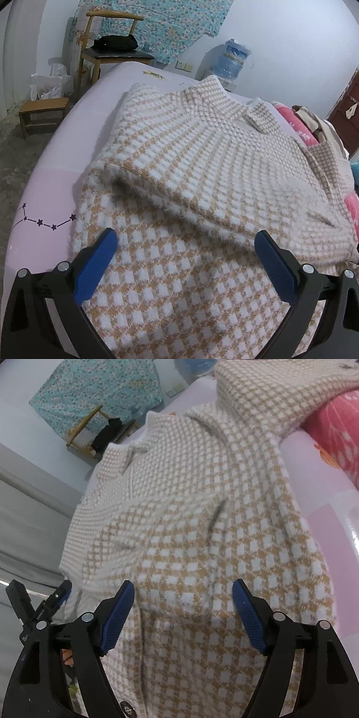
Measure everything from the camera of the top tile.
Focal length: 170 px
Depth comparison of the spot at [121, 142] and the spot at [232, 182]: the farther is the spot at [232, 182].
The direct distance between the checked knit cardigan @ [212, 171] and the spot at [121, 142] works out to 3.3 inches.
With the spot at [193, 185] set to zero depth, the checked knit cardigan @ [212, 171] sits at 1.1 inches.
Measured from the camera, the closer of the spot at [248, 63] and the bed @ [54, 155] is the bed @ [54, 155].
